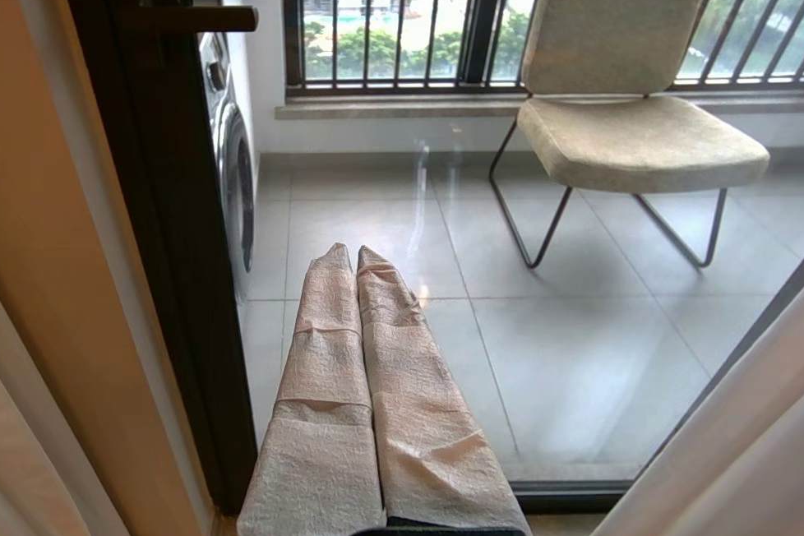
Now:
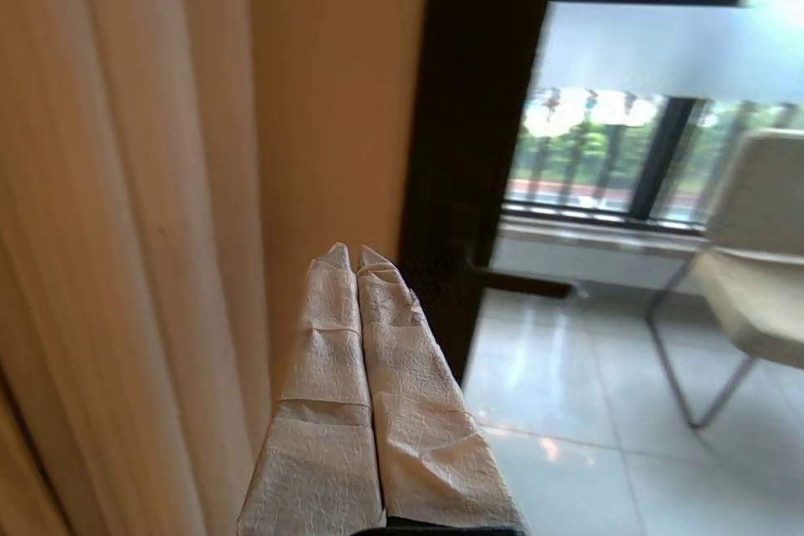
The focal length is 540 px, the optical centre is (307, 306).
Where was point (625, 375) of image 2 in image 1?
[472, 232]
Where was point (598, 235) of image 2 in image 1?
[434, 103]
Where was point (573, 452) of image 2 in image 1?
[425, 311]
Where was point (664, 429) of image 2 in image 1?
[507, 274]
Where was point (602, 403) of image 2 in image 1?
[450, 262]
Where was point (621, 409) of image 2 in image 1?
[467, 264]
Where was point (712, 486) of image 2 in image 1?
[548, 316]
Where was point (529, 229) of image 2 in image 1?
[369, 106]
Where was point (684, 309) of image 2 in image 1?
[521, 166]
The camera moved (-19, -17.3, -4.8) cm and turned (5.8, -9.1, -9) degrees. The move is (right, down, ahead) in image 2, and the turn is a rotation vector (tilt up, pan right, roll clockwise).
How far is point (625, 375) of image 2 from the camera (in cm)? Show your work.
Same point in image 1: (472, 232)
Lens distortion: small
With the camera's turn undone = (472, 232) rotated by (-5.8, 9.1, 9) degrees = (576, 319)
Disparity in y = 319 - 375 = -56 px
Pixels from centre = 319 - 306 = 13 px
Depth = (focal length × move down - pixels from centre × move ahead) / disparity = (540 × (-17.3) - 13 × (-4.8)) / (-56) = (-9342 - (-62.4)) / (-56) = -9279.6 / (-56) = 165.7 cm
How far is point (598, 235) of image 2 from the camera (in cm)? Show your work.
Same point in image 1: (434, 103)
Lens distortion: small
With the camera's turn undone = (434, 103) rotated by (-5.8, 9.1, 9) degrees = (550, 183)
Disparity in y = 183 - 235 = -52 px
Pixels from centre = 183 - 306 = -123 px
Depth = (focal length × move down - pixels from centre × move ahead) / disparity = (540 × (-17.3) - (-123) × (-4.8)) / (-52) = (-9342 - 590.4) / (-52) = -9932.4 / (-52) = 191.0 cm
